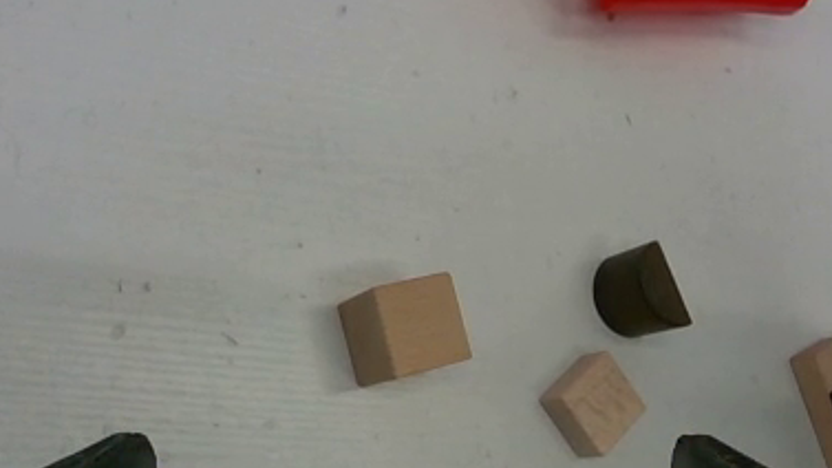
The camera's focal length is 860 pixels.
Determine whether the tan cube @ [592, 402] must move left or right to become horizontally centred in the image.
Answer:
left
Is the tan cube @ [592, 402] less than 1 cm wide? (Y/N)
Answer:
N
